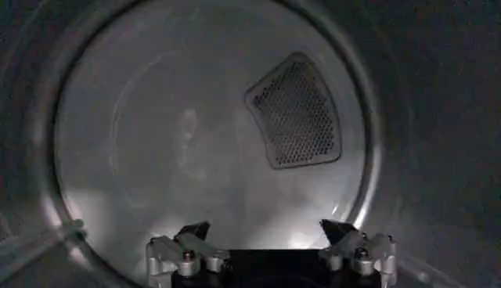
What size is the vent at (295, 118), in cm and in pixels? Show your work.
True size: about 22.5 cm
Edges: (275, 68), (314, 165)
Apparent size = sqrt((314 - 275)^2 + (165 - 68)^2) = 105 px
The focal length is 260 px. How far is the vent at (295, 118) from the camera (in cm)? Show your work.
Depth = focal length * true size / apparent size = 260 * 22.5 / 105 = 55.7 cm
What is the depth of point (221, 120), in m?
0.541
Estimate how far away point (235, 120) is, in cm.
54.6
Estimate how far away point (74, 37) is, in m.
0.427
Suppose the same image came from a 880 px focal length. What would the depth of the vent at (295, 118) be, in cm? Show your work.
Depth = focal length * true size / apparent size = 880 * 22.5 / 105 = 188.6 cm
